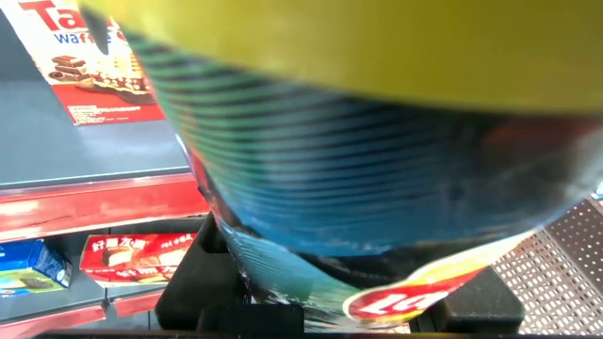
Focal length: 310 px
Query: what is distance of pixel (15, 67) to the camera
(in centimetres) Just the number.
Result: 29.8
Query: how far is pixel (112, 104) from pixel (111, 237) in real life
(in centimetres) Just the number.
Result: 33.4
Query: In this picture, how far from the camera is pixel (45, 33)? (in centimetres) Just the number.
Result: 20.5
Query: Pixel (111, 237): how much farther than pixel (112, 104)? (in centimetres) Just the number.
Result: 24.3
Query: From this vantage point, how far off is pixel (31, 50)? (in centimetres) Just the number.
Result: 21.3
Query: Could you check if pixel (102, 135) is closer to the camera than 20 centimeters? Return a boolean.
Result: False
